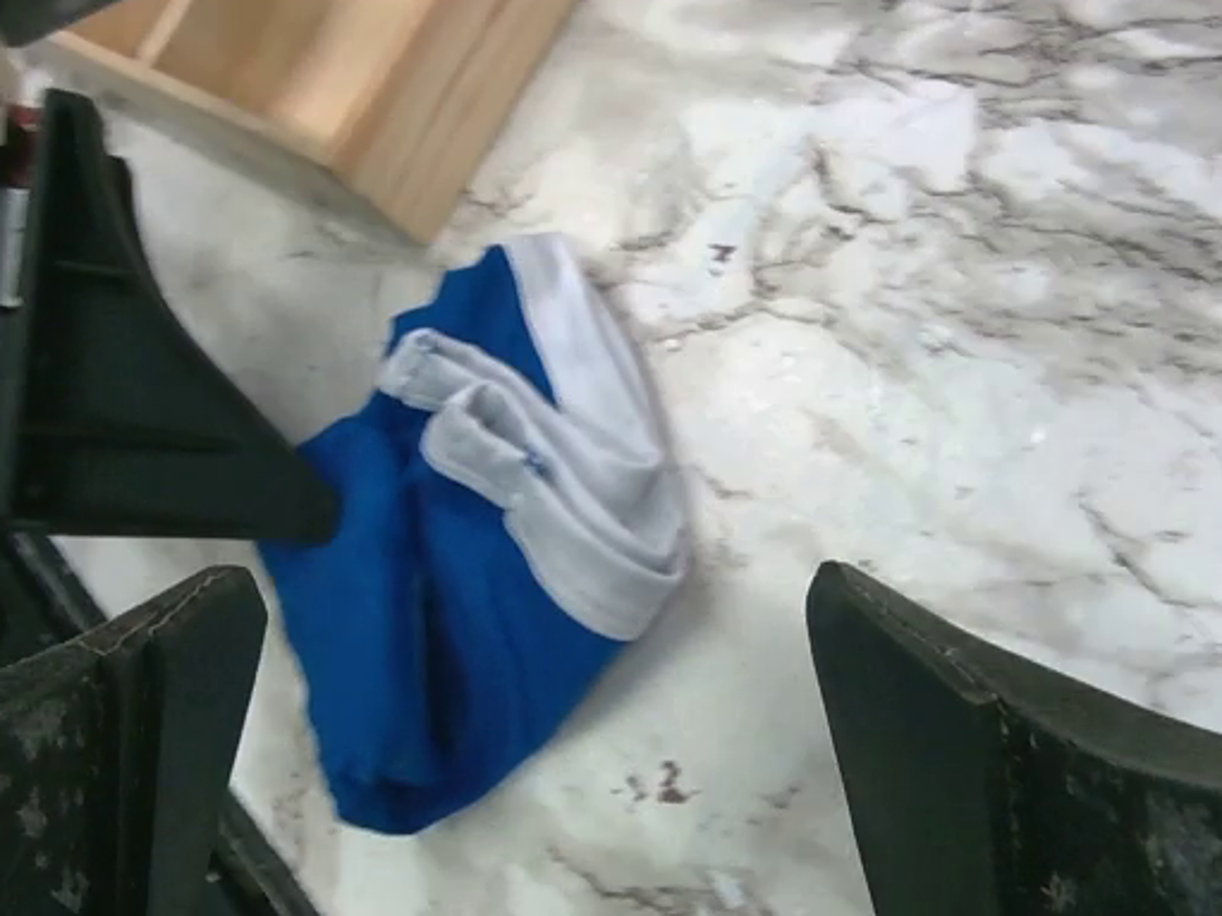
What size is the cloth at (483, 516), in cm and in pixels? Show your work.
Physical span: about 12.7 cm
Edges: (308, 712), (632, 350)
Span in the image = sqrt((632 - 308)^2 + (712 - 350)^2) = 486 px
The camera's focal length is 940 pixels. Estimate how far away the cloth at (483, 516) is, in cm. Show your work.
Distance from the camera = focal length * physical span / span in the image = 940 * 12.7 / 486 = 24.6 cm
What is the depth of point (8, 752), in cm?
8.4
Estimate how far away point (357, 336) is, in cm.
30.8
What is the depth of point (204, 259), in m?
0.359
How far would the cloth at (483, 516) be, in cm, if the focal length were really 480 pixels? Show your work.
Distance from the camera = focal length * physical span / span in the image = 480 * 12.7 / 486 = 12.5 cm
